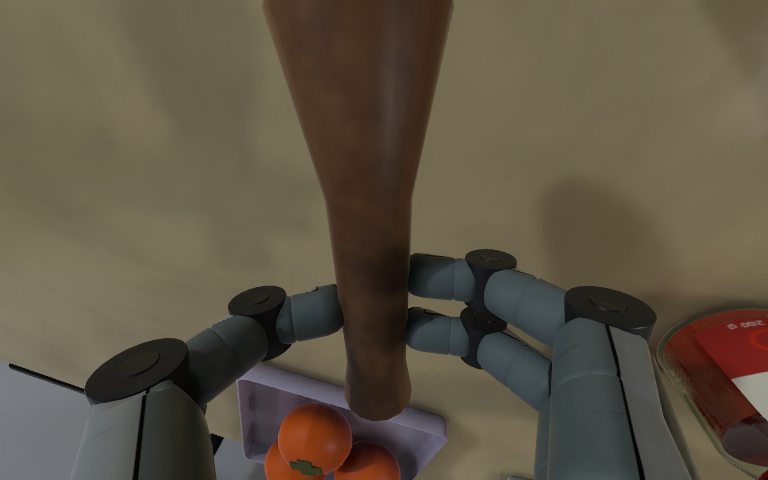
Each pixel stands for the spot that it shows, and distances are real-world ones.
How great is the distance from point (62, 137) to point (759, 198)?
1.213ft

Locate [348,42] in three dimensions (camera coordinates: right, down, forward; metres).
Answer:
(-0.006, -0.036, 0.054)

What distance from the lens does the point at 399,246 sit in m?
0.087

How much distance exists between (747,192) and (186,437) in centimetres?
22.6

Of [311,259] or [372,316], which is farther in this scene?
[311,259]

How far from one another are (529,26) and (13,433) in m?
1.246

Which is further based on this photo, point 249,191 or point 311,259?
point 311,259

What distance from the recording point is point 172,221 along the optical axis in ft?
0.664

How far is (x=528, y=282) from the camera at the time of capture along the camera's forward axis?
83 mm

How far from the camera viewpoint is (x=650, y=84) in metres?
0.120

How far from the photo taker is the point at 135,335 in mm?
294

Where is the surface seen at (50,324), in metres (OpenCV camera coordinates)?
(-0.345, 0.087, 0.309)

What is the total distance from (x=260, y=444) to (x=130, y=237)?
319 millimetres

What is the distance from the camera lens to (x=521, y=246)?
17.0 centimetres

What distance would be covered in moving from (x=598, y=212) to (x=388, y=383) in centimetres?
13.3

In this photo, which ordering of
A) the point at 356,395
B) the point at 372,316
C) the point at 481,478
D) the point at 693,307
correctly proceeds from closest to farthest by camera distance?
the point at 372,316 → the point at 356,395 → the point at 693,307 → the point at 481,478

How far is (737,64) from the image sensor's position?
0.113m

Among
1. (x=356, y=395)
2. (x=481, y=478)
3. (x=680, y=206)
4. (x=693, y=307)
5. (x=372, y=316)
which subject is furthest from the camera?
(x=481, y=478)

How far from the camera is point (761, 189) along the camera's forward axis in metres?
0.135

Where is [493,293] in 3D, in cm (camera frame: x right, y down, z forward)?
(3.2, 1.6, 8.8)

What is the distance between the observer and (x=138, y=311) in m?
0.269

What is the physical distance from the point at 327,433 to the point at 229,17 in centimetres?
30.2

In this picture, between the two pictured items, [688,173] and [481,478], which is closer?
[688,173]
